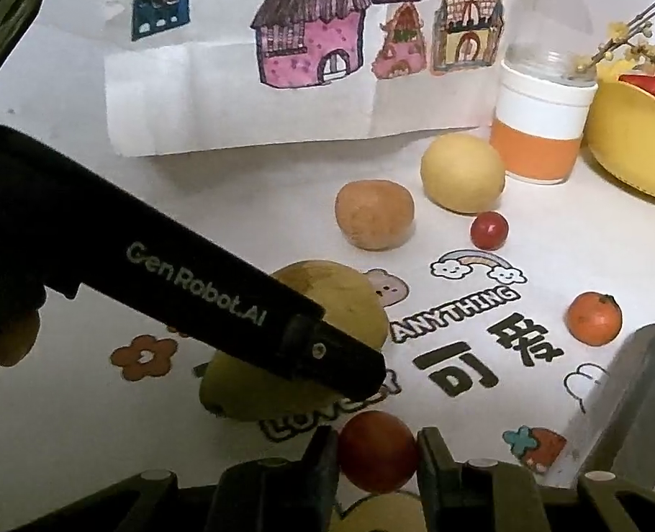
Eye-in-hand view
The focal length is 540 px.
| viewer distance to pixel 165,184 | 13.8 inches |
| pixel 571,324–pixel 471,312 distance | 2.2 inches |
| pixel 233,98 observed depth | 13.2 inches |
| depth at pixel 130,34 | 11.5 inches |
